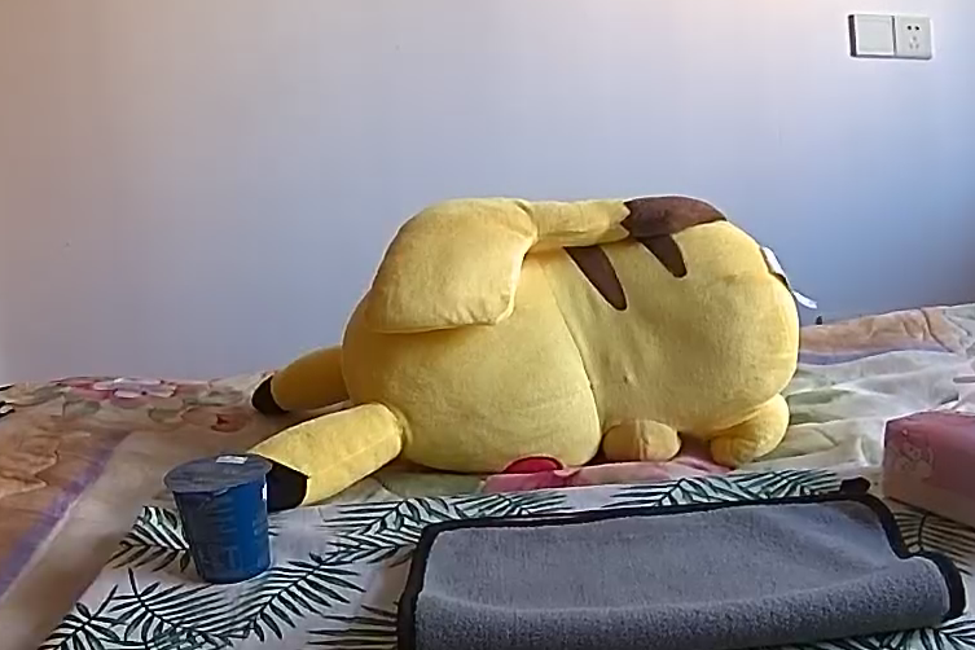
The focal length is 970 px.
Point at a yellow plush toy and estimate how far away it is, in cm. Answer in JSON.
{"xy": [509, 330], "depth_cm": 75.5}
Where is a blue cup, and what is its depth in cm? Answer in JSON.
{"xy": [222, 493], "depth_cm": 56.1}
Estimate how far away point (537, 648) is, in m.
0.47
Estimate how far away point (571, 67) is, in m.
1.67
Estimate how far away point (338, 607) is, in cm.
54.4
